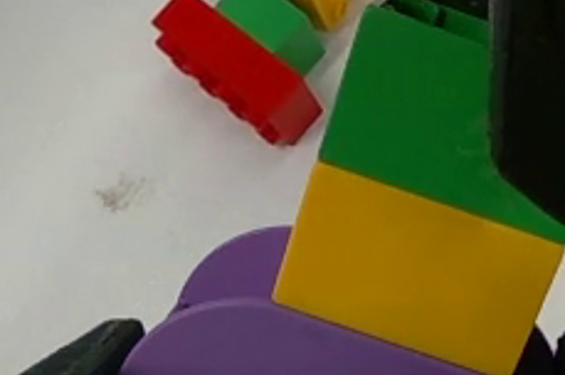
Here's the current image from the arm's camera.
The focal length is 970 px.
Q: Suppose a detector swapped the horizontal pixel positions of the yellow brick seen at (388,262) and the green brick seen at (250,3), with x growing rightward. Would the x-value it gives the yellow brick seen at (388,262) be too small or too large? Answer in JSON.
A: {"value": "too small"}
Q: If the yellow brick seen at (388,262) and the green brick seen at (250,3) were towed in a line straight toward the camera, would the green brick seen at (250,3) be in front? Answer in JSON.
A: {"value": "no"}
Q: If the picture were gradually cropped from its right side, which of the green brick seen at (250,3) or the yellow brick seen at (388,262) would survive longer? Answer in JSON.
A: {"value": "the green brick"}
